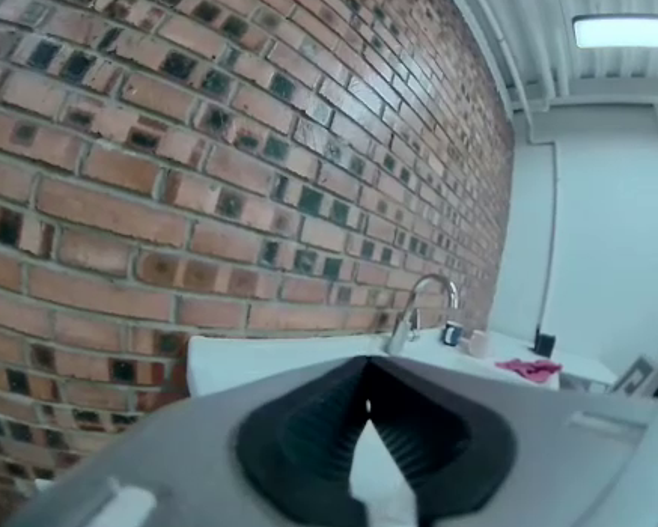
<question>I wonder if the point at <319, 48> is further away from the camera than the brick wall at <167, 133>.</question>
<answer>yes</answer>
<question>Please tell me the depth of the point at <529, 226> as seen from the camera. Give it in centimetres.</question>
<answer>127.9 cm</answer>
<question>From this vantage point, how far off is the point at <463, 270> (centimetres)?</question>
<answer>95.9 cm</answer>
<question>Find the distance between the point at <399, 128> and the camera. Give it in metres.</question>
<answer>0.542 m</answer>
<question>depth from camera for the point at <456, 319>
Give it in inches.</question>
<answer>40.1 in</answer>
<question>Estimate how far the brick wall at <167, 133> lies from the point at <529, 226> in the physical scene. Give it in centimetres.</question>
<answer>198.0 cm</answer>
